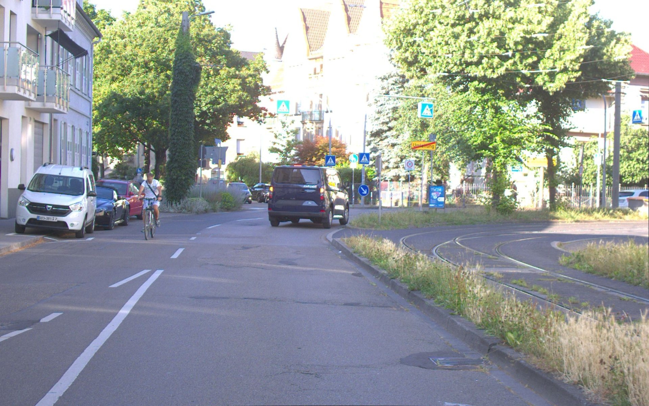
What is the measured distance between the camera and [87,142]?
5133 centimetres

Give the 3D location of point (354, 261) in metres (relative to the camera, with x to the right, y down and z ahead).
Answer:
(0.64, 1.25, 23.31)

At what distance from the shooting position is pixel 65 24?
40316mm

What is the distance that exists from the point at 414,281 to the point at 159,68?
57.6 m

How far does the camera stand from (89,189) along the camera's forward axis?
30.1 metres

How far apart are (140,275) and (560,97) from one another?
36791mm

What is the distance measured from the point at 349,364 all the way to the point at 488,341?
1.46m

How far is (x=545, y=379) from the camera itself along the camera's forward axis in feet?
28.4

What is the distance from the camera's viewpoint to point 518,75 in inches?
1860

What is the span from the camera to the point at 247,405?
8.15m

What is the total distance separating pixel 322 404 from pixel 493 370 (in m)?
2.26

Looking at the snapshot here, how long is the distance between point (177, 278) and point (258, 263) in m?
3.85

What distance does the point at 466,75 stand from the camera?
48742 millimetres

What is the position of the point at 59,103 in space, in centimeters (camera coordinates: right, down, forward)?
(-873, -314, 3845)

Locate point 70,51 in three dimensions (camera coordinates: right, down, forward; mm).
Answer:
(-9939, -5753, 45695)

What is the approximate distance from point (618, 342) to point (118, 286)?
960cm

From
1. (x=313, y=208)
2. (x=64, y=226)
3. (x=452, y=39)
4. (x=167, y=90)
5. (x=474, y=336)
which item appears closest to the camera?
(x=474, y=336)

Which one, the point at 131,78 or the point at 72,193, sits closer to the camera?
the point at 72,193

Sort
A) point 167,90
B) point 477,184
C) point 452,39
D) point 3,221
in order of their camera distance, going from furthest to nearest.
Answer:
point 477,184 → point 167,90 → point 452,39 → point 3,221

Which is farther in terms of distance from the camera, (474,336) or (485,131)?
(485,131)

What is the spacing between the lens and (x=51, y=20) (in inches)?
1545

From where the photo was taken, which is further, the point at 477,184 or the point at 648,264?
the point at 477,184

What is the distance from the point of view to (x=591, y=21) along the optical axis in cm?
4627
